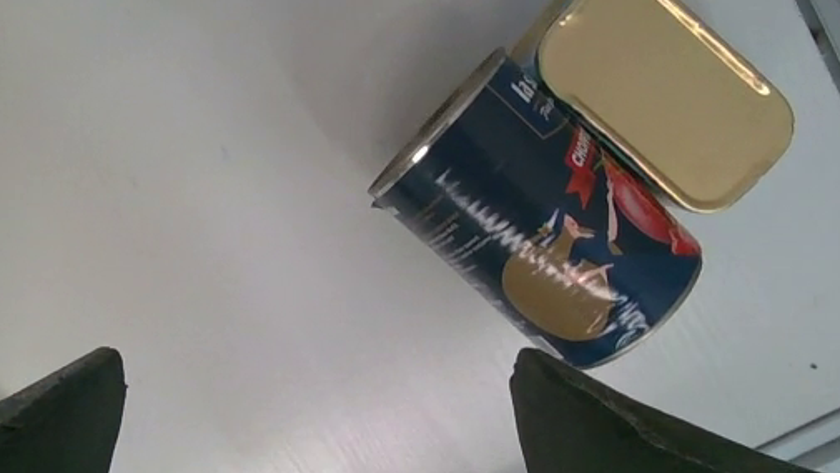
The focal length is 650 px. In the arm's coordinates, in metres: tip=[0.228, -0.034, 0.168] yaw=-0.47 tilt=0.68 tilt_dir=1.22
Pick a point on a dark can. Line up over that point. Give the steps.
Dark can: pixel (506, 185)
Where the gripper would land: (350, 247)
Gap right in the image ≈ 0.057 m
Gap up in the image ≈ 0.034 m
Image right, in the arm's axes = (cos(yaw), sin(yaw)) = (cos(-0.47), sin(-0.47)) = (0.892, -0.453)
Image up, in the arm's axes = (-sin(yaw), cos(yaw)) = (0.453, 0.892)
Move = gap right · image right + gap up · image up = 0.057 · (0.892, -0.453) + 0.034 · (0.453, 0.892) = (0.066, 0.005) m
Goal = tip + move = (0.228, -0.034) + (0.066, 0.005) = (0.294, -0.029) m
Distance to move = √(0.066² + 0.005²) = 0.066 m
Lined up before the move (within 0.02 m)? 0.066 ≥ 0.02, so no
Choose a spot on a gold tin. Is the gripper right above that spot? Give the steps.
Gold tin: pixel (627, 57)
Where the gripper would land: (350, 247)
Gap right in the image ≈ 0.101 m
Gap up in the image ≈ 0.078 m
Image right, in the arm's axes = (cos(yaw), sin(yaw)) = (cos(-0.47), sin(-0.47)) = (0.892, -0.453)
Image up, in the arm's axes = (-sin(yaw), cos(yaw)) = (0.453, 0.892)
Move = gap right · image right + gap up · image up = 0.101 · (0.892, -0.453) + 0.078 · (0.453, 0.892) = (0.125, 0.024) m
Goal = tip + move = (0.228, -0.034) + (0.125, 0.024) = (0.353, -0.010) m
Distance to move = √(0.125² + 0.024²) = 0.127 m
Lined up (within 0.02 m)? 0.127 ≥ 0.02, so no
